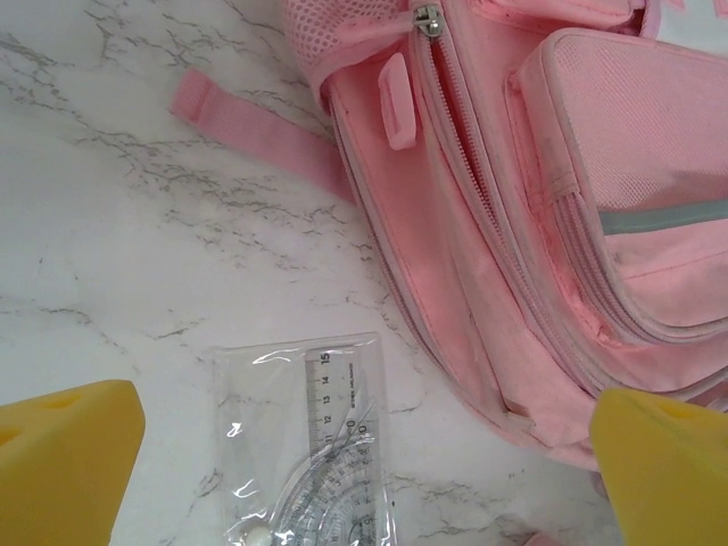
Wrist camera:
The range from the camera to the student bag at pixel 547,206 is 6.9 inches.
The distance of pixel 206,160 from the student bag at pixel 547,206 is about 6.2 inches.
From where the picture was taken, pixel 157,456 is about 7.6 inches away.
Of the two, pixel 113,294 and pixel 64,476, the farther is pixel 113,294.
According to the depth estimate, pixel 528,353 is 6.7 inches from the camera.
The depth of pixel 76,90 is 7.6 inches.
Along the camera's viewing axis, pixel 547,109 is 6.9 inches out.
